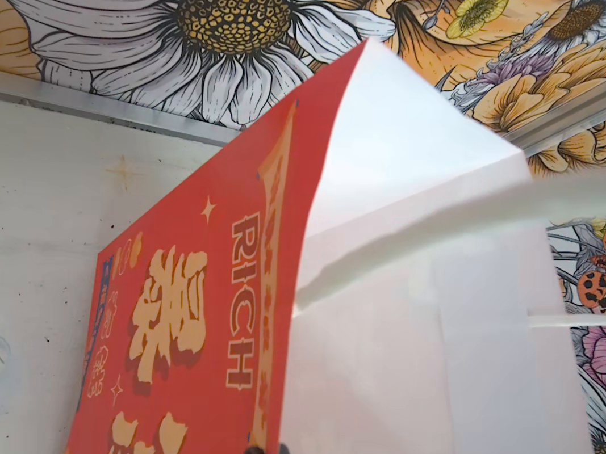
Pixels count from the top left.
- How far is point (113,139) from point (85,237)? (in centimetres)
- Roughly 10.3 cm
- Which sits in front relative to the camera, point (85,237) or point (601,62)?
- Point (85,237)
- How far away from the viewer does point (113,139) sit? (in centimetres)
- Roughly 37.2 cm
- whether point (5,87) is farther from the viewer than point (460,71)
(yes/no)
- No
